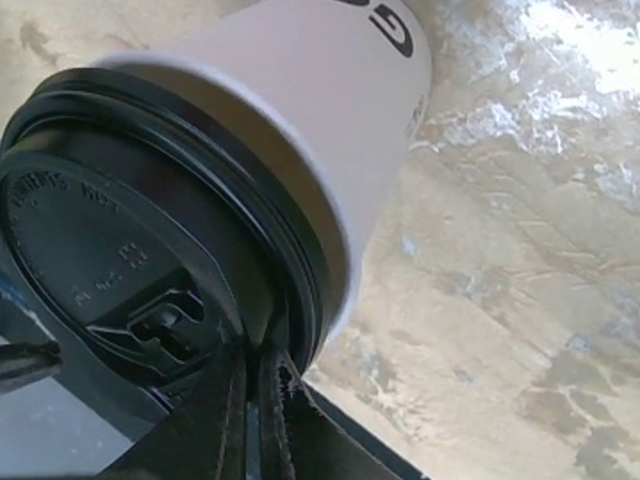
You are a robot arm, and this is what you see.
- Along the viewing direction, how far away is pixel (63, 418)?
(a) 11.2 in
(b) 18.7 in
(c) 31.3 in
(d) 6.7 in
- b
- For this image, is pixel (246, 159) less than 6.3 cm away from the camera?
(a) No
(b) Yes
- a
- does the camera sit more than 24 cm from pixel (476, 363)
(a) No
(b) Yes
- b
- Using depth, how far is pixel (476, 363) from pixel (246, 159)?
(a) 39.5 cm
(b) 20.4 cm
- b
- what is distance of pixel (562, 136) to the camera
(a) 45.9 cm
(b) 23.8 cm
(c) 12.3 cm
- b
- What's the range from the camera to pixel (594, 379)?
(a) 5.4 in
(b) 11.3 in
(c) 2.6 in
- b
